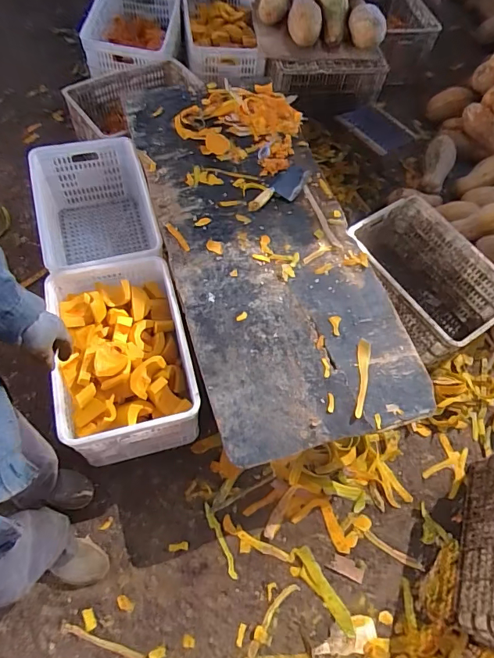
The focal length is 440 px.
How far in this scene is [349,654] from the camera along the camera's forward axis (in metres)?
1.17

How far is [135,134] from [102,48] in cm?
47.7

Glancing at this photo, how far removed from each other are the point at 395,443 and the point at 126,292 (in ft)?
3.23

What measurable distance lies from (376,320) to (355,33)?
4.249 feet

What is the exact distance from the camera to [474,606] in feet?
3.87

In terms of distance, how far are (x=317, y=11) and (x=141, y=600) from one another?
6.665 ft

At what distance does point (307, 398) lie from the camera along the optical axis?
1.16 m

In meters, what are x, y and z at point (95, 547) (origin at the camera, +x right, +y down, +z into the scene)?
(-0.414, 0.598, 1.196)

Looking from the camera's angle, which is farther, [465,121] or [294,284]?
[465,121]

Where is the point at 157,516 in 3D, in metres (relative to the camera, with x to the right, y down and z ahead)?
(-0.260, 0.546, 1.270)

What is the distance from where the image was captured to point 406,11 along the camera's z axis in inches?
86.04

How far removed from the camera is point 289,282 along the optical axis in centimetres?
130.8

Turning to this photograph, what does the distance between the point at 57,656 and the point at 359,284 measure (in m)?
1.29

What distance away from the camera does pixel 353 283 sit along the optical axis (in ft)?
4.37

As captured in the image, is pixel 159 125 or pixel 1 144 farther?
pixel 1 144

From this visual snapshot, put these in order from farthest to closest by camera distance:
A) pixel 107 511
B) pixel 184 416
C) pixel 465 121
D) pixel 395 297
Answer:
1. pixel 465 121
2. pixel 395 297
3. pixel 107 511
4. pixel 184 416

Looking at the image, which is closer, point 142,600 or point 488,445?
point 142,600

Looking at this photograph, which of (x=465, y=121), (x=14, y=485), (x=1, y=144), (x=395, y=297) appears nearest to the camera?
(x=14, y=485)

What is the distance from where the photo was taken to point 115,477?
1301mm

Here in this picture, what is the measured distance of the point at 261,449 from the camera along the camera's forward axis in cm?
109.0

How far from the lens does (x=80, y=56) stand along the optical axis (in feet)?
6.39

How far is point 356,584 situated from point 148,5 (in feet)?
7.45

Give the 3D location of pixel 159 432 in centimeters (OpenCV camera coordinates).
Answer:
(-24.2, 28.5, 120.2)
